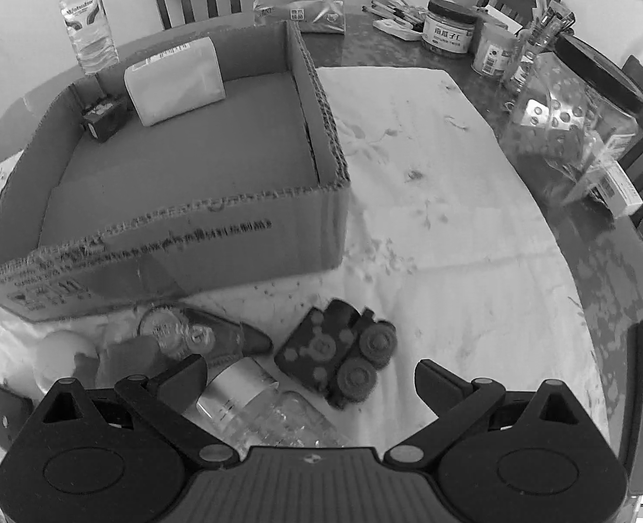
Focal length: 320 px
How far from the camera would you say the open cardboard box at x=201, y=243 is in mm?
142
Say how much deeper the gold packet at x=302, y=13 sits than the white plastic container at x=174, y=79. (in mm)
128
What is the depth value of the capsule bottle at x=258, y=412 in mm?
124
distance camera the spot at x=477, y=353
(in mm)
176
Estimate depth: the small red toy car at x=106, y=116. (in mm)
236
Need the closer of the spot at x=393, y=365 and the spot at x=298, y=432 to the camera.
spot at x=298, y=432
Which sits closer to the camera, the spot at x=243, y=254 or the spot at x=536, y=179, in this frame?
spot at x=243, y=254
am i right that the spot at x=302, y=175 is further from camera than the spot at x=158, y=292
Yes.
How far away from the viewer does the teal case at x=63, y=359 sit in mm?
145
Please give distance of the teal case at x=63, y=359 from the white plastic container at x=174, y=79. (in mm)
237
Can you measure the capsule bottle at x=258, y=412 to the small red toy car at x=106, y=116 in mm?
294
